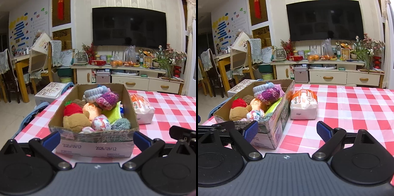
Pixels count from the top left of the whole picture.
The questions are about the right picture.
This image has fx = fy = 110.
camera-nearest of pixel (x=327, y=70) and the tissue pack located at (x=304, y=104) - The tissue pack located at (x=304, y=104)
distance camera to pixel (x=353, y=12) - 114 cm
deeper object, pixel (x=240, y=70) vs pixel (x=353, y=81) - Pixel (x=240, y=70)
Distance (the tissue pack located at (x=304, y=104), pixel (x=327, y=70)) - 122 cm
